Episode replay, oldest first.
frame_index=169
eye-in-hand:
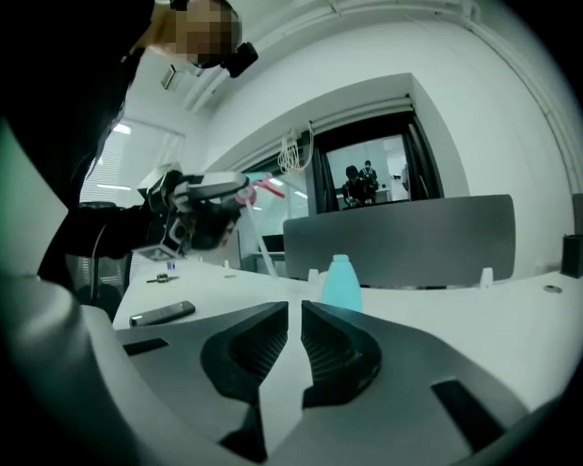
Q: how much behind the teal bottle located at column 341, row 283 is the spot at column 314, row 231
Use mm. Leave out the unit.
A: 266
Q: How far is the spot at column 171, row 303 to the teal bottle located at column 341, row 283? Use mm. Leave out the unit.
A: 494
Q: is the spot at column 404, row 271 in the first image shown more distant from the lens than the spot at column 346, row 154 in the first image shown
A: No
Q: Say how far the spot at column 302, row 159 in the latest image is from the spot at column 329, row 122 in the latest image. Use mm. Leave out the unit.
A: 325
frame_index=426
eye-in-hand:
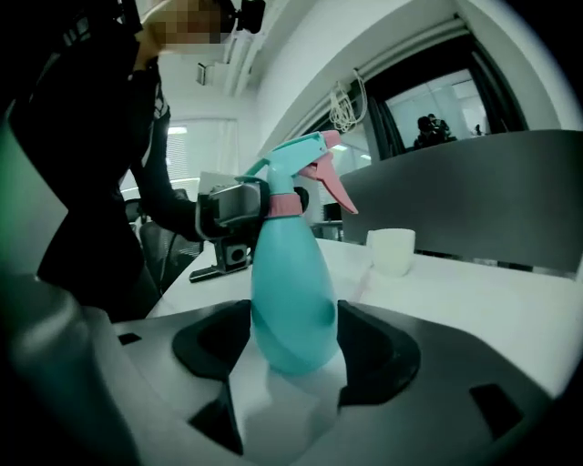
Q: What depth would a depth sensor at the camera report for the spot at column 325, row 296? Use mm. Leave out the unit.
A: 86
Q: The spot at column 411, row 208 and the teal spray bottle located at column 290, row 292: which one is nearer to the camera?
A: teal spray bottle located at column 290, row 292
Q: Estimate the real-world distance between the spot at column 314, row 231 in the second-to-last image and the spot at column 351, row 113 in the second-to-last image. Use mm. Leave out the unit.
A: 840
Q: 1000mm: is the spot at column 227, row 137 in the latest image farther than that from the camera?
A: Yes
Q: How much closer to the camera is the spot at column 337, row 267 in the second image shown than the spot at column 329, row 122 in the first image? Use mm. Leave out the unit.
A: 435
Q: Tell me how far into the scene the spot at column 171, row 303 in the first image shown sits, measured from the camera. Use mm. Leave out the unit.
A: 326
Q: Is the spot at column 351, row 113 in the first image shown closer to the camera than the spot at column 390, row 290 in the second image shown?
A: No
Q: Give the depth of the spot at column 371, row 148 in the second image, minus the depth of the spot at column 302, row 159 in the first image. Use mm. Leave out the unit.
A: -295
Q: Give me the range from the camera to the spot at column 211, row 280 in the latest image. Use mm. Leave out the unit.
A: 328
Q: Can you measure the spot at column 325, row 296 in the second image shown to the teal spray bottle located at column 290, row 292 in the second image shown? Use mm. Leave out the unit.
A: 25
